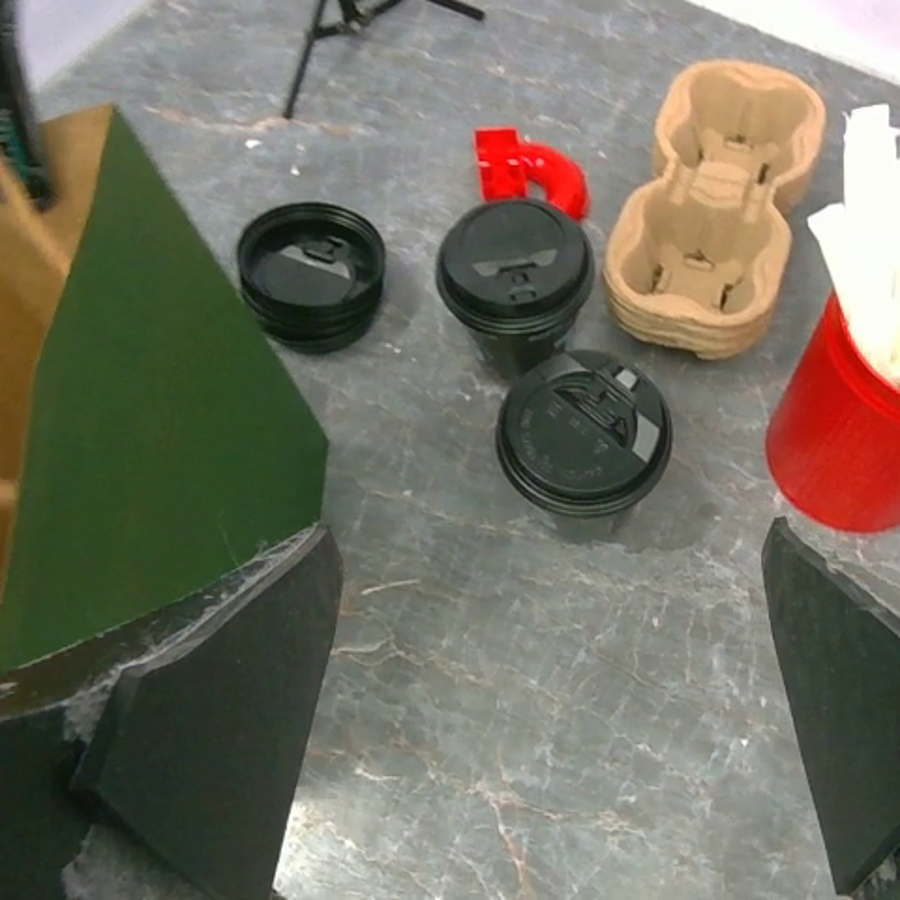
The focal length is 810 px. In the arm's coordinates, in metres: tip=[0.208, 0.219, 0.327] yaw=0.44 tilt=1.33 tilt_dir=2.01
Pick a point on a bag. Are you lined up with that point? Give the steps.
Bag: at (45, 439)
Where the gripper would land if lowered vertically: (566, 735)
Gap right in the image ≈ -0.150 m
Gap up in the image ≈ 0.055 m
Image right, in the arm's axes = (cos(yaw), sin(yaw)) = (cos(0.44), sin(0.44)) = (0.905, 0.426)
Image up, in the arm's axes = (-sin(yaw), cos(yaw)) = (-0.426, 0.905)
Move = gap right × image right + gap up × image up = -0.150 × (0.905, 0.426) + 0.055 × (-0.426, 0.905) = (-0.159, -0.014) m
Target = tip + move = (0.208, 0.219) + (-0.159, -0.014) = (0.049, 0.205) m
Length of the move = √((-0.159)² + (-0.014)²) = 0.160 m
Lined up (within 0.02 m)? 0.160 ≥ 0.02, so no
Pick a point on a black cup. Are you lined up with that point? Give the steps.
Black cup: at (514, 261)
Where the gripper would land if lowered vertically: (566, 735)
Gap right in the image ≈ -0.027 m
Gap up in the image ≈ 0.240 m
Image right, in the arm's axes = (cos(yaw), sin(yaw)) = (cos(0.44), sin(0.44)) = (0.905, 0.426)
Image up, in the arm's axes = (-sin(yaw), cos(yaw)) = (-0.426, 0.905)
Move = gap right × image right + gap up × image up = -0.027 × (0.905, 0.426) + 0.240 × (-0.426, 0.905) = (-0.127, 0.206) m
Target = tip + move = (0.208, 0.219) + (-0.127, 0.206) = (0.081, 0.425) m
Length of the move = √((-0.127)² + 0.206²) = 0.242 m
Lined up (within 0.02 m)? 0.242 ≥ 0.02, so no
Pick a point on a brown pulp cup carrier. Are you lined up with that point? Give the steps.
Brown pulp cup carrier: at (698, 248)
Where the gripper would land if lowered vertically: (566, 735)
Gap right in the image ≈ 0.088 m
Gap up in the image ≈ 0.297 m
Image right, in the arm's axes = (cos(yaw), sin(yaw)) = (cos(0.44), sin(0.44)) = (0.905, 0.426)
Image up, in the arm's axes = (-sin(yaw), cos(yaw)) = (-0.426, 0.905)
Move = gap right × image right + gap up × image up = 0.088 × (0.905, 0.426) + 0.297 × (-0.426, 0.905) = (-0.047, 0.306) m
Target = tip + move = (0.208, 0.219) + (-0.047, 0.306) = (0.161, 0.525) m
Length of the move = √((-0.047)² + 0.306²) = 0.310 m
Lined up (within 0.02 m)? 0.310 ≥ 0.02, so no
